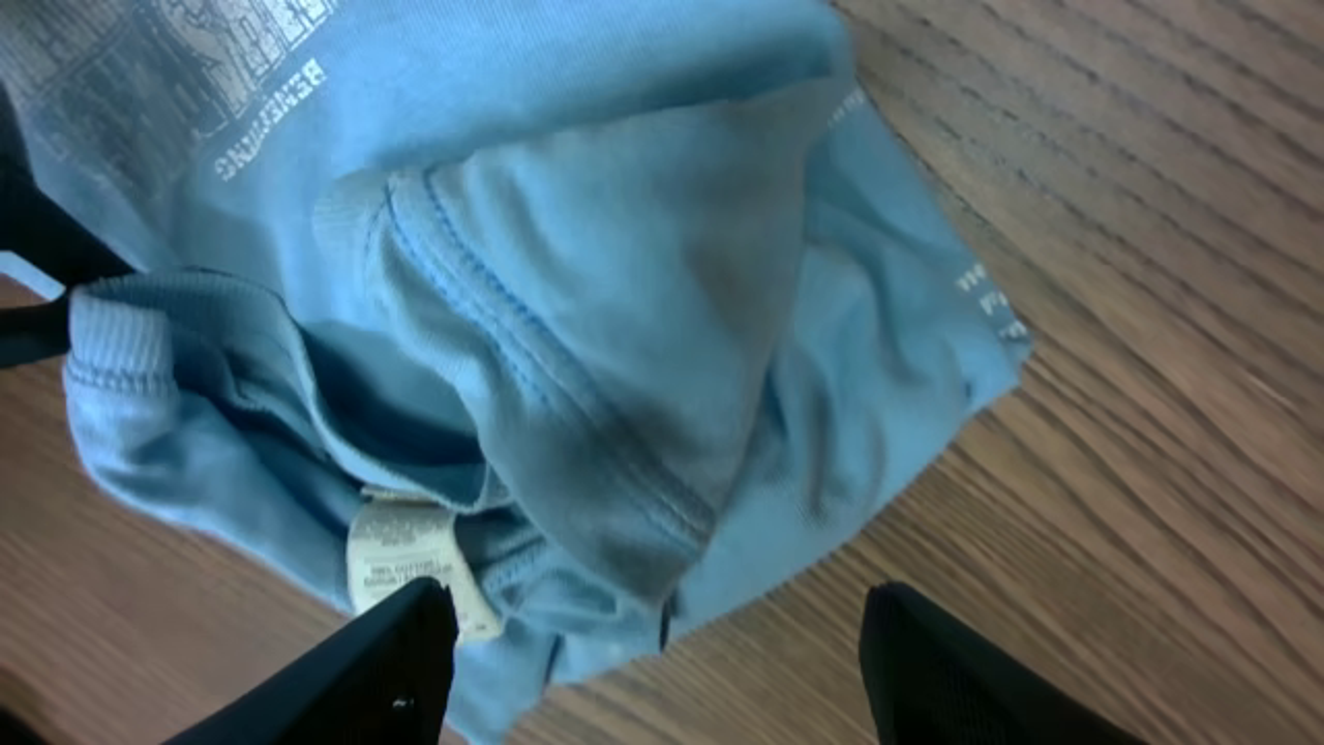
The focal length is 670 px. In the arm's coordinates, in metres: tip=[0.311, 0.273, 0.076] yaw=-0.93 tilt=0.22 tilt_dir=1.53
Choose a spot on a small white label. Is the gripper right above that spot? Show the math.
Small white label: at (402, 530)
Spot straight below the gripper: (687, 505)
Gap right in the image ≈ -0.064 m
Gap up in the image ≈ -0.016 m
Image right, in the arm's axes = (cos(yaw), sin(yaw)) = (cos(-0.93), sin(-0.93)) = (0.598, -0.802)
Image up, in the arm's axes = (-sin(yaw), cos(yaw)) = (0.802, 0.598)
Move = gap right × image right + gap up × image up = -0.064 × (0.598, -0.802) + (-0.016) × (0.802, 0.598) = (-0.051, 0.042) m
New position = tip + move = (0.311, 0.273) + (-0.051, 0.042) = (0.260, 0.315) m
Length of the move = √((-0.051)² + 0.042²) = 0.066 m
Lined up (within 0.02 m)? 0.066 ≥ 0.02, so no
